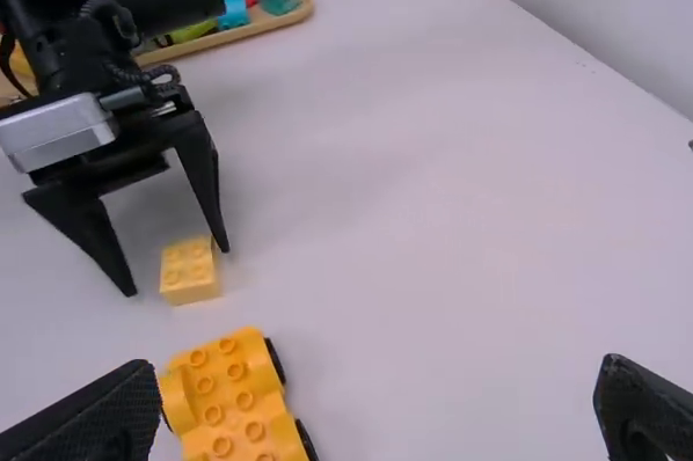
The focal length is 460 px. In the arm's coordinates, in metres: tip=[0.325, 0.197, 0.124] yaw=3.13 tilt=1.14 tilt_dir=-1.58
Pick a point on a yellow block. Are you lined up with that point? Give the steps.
Yellow block: pixel (189, 271)
Where the gripper would land, going straight down: below the image
Offset right in the image ≈ -0.112 m
Offset up in the image ≈ 0.115 m
Image right, in the arm's axes = (cos(yaw), sin(yaw)) = (cos(3.13), sin(3.13)) = (-1.000, 0.012)
Image up, in the arm's axes = (-sin(yaw), cos(yaw)) = (-0.012, -1.000)
Move = offset right × image right + offset up × image up = -0.112 × (-1.000, 0.012) + 0.115 × (-0.012, -1.000) = (0.111, -0.116) m
Target = tip + move = (0.325, 0.197) + (0.111, -0.116) = (0.436, 0.081) m
Distance to move = √(0.111² + (-0.116)²) = 0.161 m
Lined up (within 0.02 m)? 0.161 ≥ 0.02, so no
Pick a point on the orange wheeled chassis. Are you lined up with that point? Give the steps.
Orange wheeled chassis: pixel (241, 414)
Where the gripper would land, going straight down: below the image
Offset right in the image ≈ -0.066 m
Offset up in the image ≈ 0.033 m
Image right, in the arm's axes = (cos(yaw), sin(yaw)) = (cos(3.13), sin(3.13)) = (-1.000, 0.012)
Image up, in the arm's axes = (-sin(yaw), cos(yaw)) = (-0.012, -1.000)
Move = offset right × image right + offset up × image up = -0.066 × (-1.000, 0.012) + 0.033 × (-0.012, -1.000) = (0.066, -0.034) m
Target = tip + move = (0.325, 0.197) + (0.066, -0.034) = (0.391, 0.163) m
Distance to move = √(0.066² + (-0.034)²) = 0.074 m
Lined up (within 0.02 m)? 0.074 ≥ 0.02, so no
